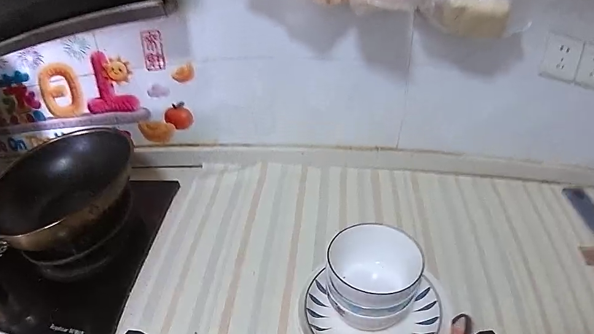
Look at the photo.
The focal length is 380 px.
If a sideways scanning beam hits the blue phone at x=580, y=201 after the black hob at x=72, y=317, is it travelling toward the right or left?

Right

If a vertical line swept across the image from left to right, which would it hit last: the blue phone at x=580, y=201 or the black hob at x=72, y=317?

The blue phone

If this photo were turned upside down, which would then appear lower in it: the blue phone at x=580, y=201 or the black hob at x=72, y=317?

The blue phone

